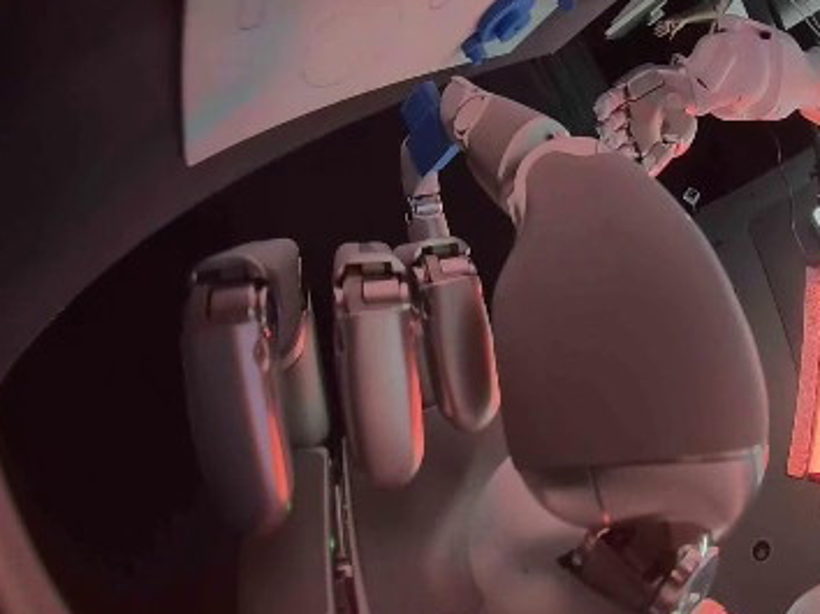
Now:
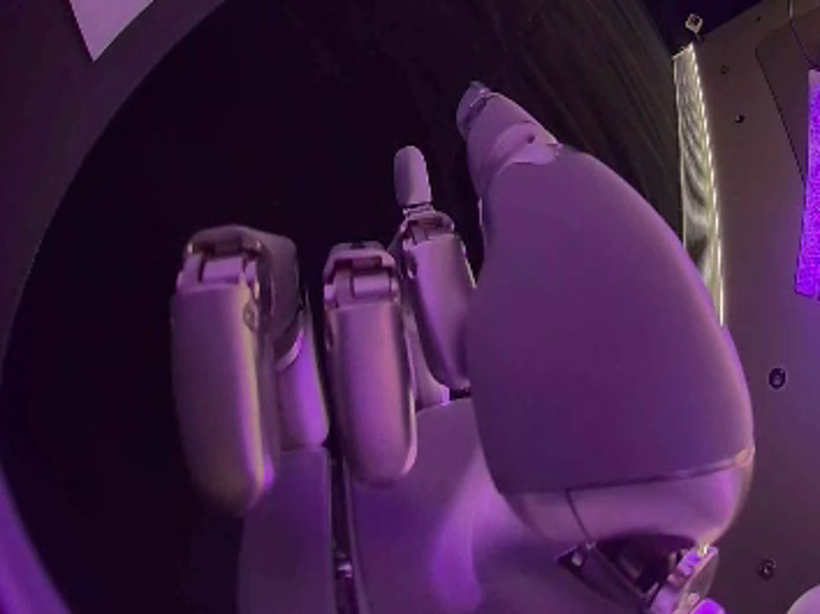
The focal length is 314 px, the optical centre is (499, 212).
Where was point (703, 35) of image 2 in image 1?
[699, 208]
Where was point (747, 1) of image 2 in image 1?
[744, 178]
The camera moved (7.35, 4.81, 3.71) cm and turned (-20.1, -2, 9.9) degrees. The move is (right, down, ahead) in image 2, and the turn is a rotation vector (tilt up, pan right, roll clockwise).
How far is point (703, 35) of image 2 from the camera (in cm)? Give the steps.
Match in image 1: (699, 208)
Lens distortion: too large to triangulate
Estimated depth ≈ 299.0 cm
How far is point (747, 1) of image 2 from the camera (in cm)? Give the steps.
Match in image 1: (744, 178)
Lens distortion: too large to triangulate
Estimated depth ≈ 249.8 cm
